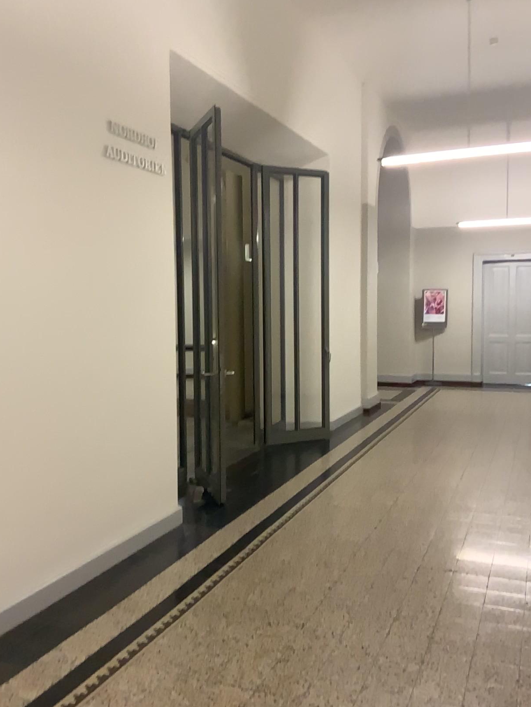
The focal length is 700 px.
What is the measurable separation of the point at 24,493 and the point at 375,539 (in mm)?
2323

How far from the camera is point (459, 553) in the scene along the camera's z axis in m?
4.46

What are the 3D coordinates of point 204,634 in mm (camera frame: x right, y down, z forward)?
(-297, 1366, 3401)

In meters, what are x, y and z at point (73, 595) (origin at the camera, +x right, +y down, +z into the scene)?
(-1.08, 1.36, 3.91)

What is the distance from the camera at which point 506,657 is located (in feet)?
10.5

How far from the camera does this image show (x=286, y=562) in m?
4.32

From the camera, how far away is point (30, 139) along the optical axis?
3.55m

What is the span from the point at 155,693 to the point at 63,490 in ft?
4.47

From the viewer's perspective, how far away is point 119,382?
4.39 meters

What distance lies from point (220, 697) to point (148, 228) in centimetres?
292

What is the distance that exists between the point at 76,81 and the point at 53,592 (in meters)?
2.85

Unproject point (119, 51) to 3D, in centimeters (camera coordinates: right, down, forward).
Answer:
(-91, -188, 431)

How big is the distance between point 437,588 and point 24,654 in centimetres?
219

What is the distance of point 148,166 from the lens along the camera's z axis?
4633mm

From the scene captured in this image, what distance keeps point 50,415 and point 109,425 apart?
0.58 metres

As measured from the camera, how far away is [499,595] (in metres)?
3.85

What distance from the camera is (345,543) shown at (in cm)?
464

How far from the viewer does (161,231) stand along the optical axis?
15.7ft
